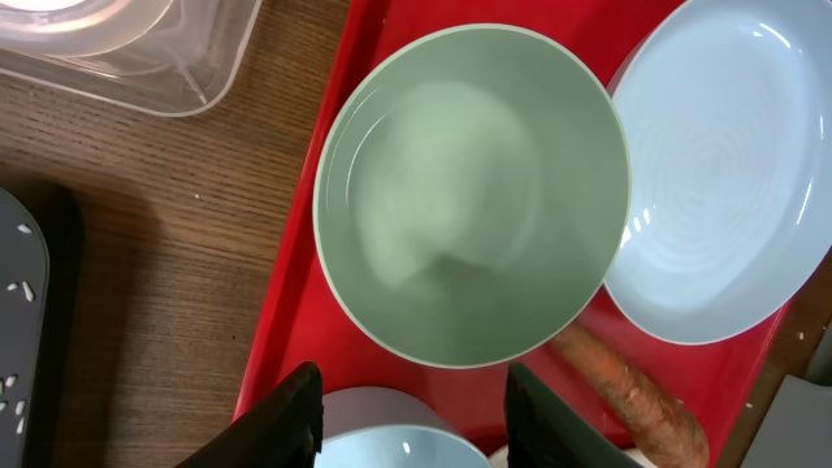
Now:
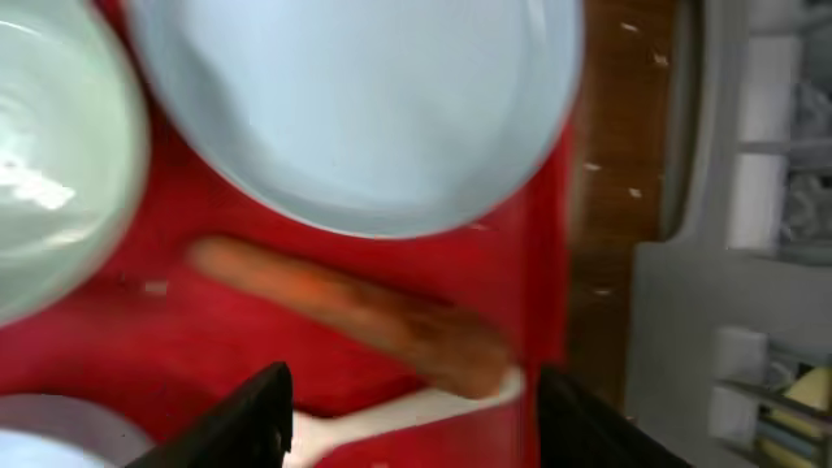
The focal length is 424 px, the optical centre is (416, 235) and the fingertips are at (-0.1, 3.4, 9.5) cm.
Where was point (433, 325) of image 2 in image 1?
[672, 413]
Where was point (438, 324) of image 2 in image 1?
[674, 413]
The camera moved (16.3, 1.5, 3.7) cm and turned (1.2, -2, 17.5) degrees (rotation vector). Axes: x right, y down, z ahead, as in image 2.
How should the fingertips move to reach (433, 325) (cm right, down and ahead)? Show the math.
In image 1: (672, 413)
Lens distortion: small
With the camera's turn undone = (672, 413) rotated by (-1.2, 2, -17.5) degrees = (739, 337)
Parallax in x = 739 − 433 = 306 px
Pixels from centre = 739 − 416 = 323 px
Depth = (focal length × move right − pixels from centre × move ahead) / parallax = (424 × 16.3 − 323 × 3.7) / 306 = (6911.2 − 1195.1) / 306 = 5716.1 / 306 = 18.7 cm
Right of the camera = (x − centre x) × depth / focal length = (433 − 416) × 18.7 / 424 = 0.7 cm
Down from the camera = (y − centre y) × depth / focal length = (325 − 235) × 18.7 / 424 = 4.0 cm
Offset = (right, down, depth) − fingertips = (0.7, 4.0, 18.7) − (-0.1, 3.4, 9.5) = (0.8, 0.6, 9.2) cm
Between the fingers? no
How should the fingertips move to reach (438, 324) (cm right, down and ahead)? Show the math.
In image 1: (674, 413)
Lens distortion: small
With the camera's turn undone = (674, 413) rotated by (-1.2, 2, -17.5) degrees = (741, 337)
Parallax in x = 741 − 438 = 303 px
Pixels from centre = 741 − 416 = 325 px
Depth = (focal length × move right − pixels from centre × move ahead) / parallax = (424 × 16.3 − 325 × 3.7) / 303 = (6911.2 − 1202.5) / 303 = 5708.7 / 303 = 18.8 cm
Right of the camera = (x − centre x) × depth / focal length = (438 − 416) × 18.8 / 424 = 1.0 cm
Down from the camera = (y − centre y) × depth / focal length = (324 − 235) × 18.8 / 424 = 3.9 cm
Offset = (right, down, depth) − fingertips = (1.0, 3.9, 18.8) − (-0.1, 3.4, 9.5) = (1.1, 0.5, 9.3) cm
Between the fingers? no
